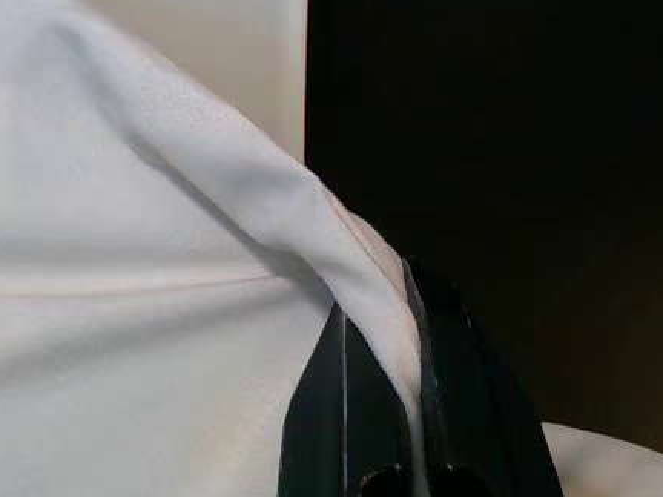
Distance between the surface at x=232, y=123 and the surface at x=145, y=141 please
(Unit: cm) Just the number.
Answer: 2.1
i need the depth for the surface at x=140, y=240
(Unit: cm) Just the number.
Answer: 11.5
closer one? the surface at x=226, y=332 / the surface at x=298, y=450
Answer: surface at x=298, y=450
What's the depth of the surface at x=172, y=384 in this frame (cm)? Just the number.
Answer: 11.1
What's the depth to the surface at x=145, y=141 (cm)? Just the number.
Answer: 11.0
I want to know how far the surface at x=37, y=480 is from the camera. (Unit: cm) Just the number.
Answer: 11.0
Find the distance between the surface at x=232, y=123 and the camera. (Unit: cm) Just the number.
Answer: 9.8
